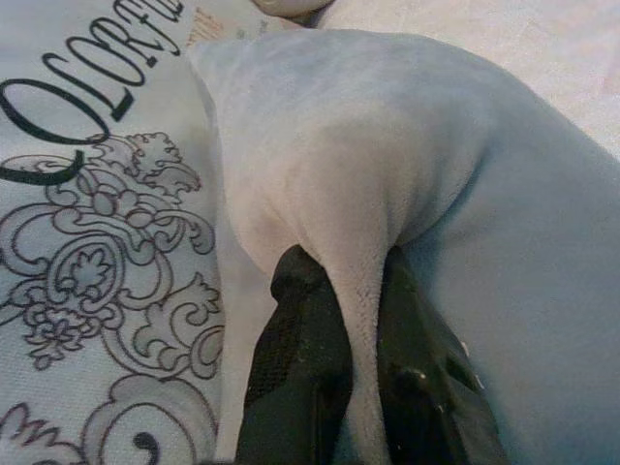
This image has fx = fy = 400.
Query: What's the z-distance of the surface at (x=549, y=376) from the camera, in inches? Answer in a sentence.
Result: The camera sees the surface at (x=549, y=376) at a depth of 3.4 inches.
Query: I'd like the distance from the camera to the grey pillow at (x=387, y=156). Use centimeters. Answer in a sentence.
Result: In camera coordinates, the grey pillow at (x=387, y=156) has a depth of 8.9 centimeters.
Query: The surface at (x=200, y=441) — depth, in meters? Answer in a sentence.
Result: The camera is separated from the surface at (x=200, y=441) by 0.152 meters.
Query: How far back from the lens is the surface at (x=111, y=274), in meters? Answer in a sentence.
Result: The depth of the surface at (x=111, y=274) is 0.174 meters.
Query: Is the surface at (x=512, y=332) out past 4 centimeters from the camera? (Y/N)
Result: Y
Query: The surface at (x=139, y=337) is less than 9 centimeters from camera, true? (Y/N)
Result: N
